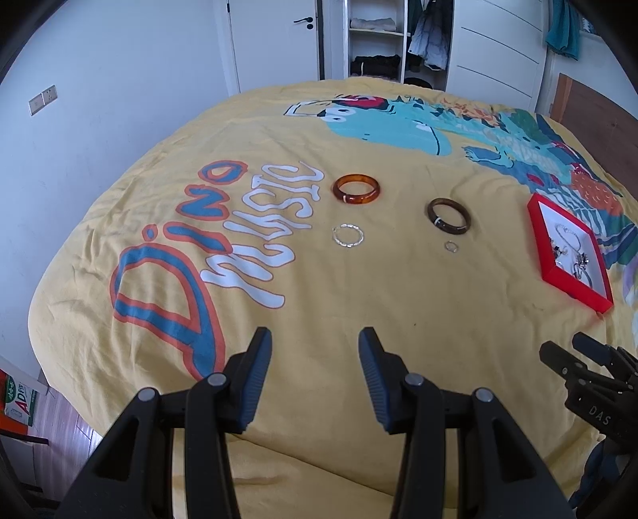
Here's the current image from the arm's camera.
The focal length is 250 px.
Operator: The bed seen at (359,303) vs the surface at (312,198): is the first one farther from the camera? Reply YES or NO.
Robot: NO
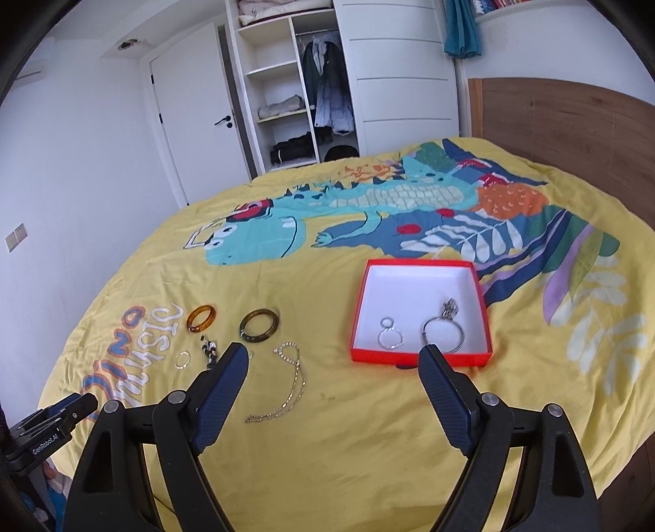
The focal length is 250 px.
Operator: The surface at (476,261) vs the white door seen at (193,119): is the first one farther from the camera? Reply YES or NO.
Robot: NO
